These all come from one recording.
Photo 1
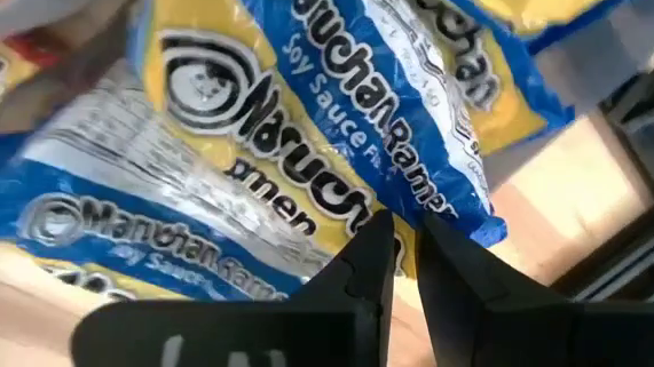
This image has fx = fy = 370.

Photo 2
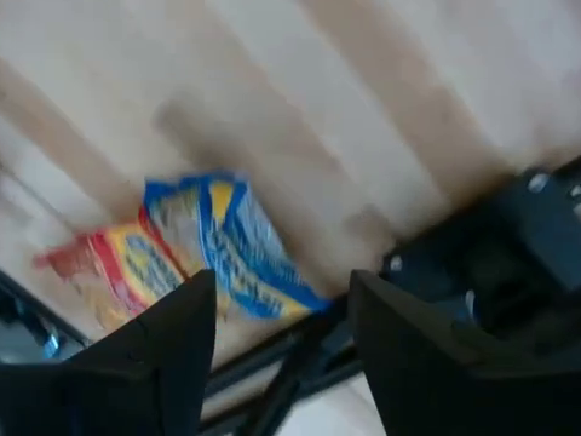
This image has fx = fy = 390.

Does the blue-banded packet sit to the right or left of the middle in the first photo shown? left
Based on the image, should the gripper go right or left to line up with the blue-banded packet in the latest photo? left
